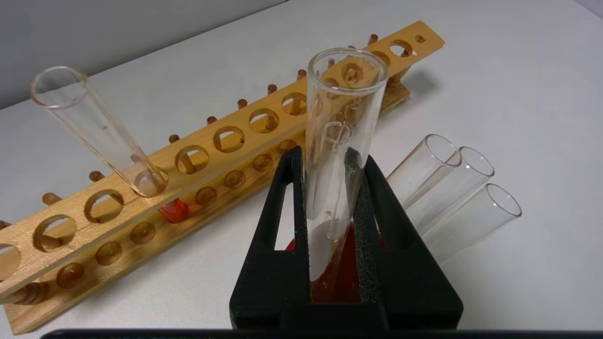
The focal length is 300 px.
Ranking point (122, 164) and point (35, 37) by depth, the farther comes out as point (35, 37).
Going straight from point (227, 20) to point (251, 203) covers 0.249 m.
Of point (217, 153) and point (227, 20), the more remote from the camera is point (227, 20).
